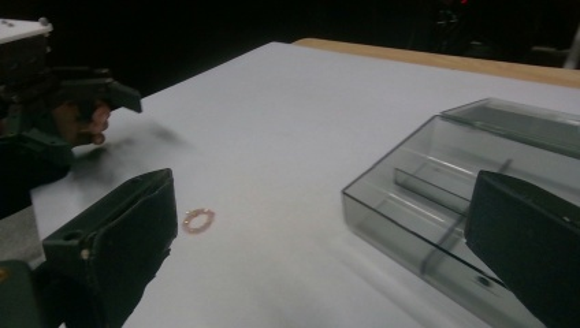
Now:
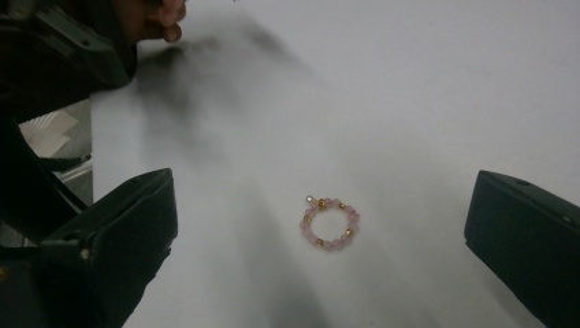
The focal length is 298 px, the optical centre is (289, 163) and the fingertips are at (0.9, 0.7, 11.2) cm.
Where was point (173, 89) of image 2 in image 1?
[102, 172]
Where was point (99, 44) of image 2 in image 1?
[60, 142]
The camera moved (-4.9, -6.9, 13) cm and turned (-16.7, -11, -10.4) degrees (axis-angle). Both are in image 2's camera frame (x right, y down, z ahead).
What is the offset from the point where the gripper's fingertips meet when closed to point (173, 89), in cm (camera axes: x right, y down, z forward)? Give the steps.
In image 1: (102, 172)
Lens distortion: small
Corrected for the turn = (102, 172) rotated by (16.7, 11, 10.4) degrees = (176, 59)
Parallax in y = 59 - 89 = -30 px
Pixels from centre = 59 - 163 = -104 px
Depth = (focal length * move down - pixels from centre * move ahead) / parallax = (298 * (-6.9) - (-104) * 13) / (-30) = (-2056.2 - (-1352)) / (-30) = -704.2 / (-30) = 23.5 cm
Right of the camera = (x - centre x) * depth / focal length = (173 - 289) * 23.5 / 298 = -9.1 cm
Down from the camera = (y - centre y) * depth / focal length = (89 - 163) * 23.5 / 298 = -5.8 cm
From the fingertips = (right, down, depth) - fingertips = (-9.1, -5.8, 23.5) - (0.9, 0.7, 11.2) = (-10.0, -6.5, 12.3) cm
Between the fingers? no
